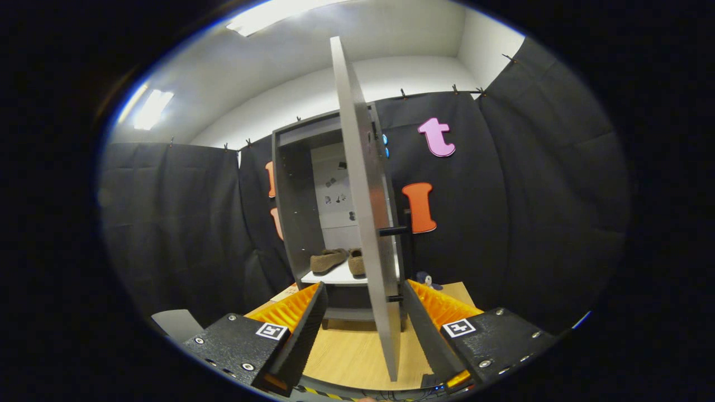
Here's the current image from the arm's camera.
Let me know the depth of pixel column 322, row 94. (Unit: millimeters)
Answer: approx. 1382 millimeters
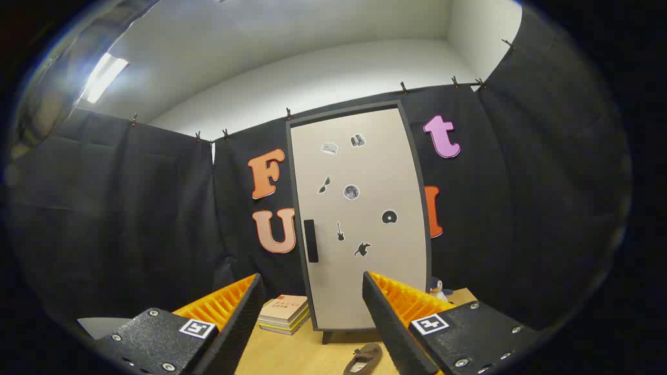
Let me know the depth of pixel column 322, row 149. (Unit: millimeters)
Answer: approx. 618 millimeters
